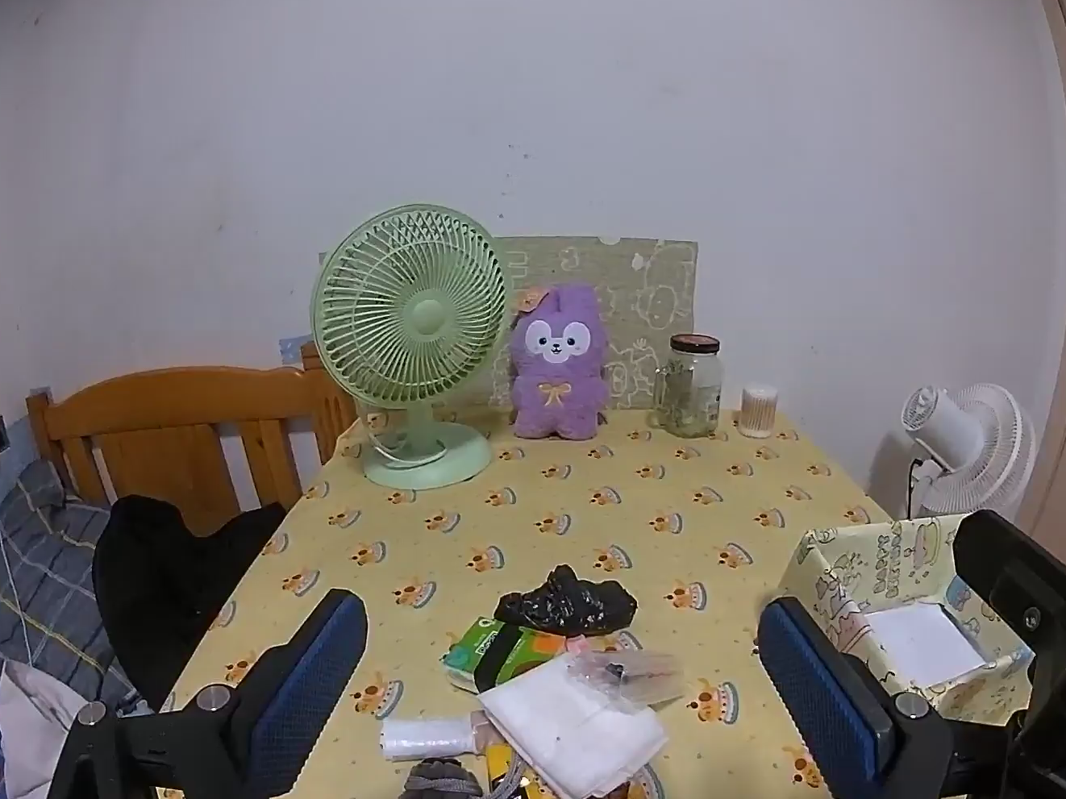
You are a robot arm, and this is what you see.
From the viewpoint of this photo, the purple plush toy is 67.2 centimeters away.
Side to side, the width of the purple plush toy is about 12.4 centimeters.
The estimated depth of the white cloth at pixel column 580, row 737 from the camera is 22.9 centimeters.
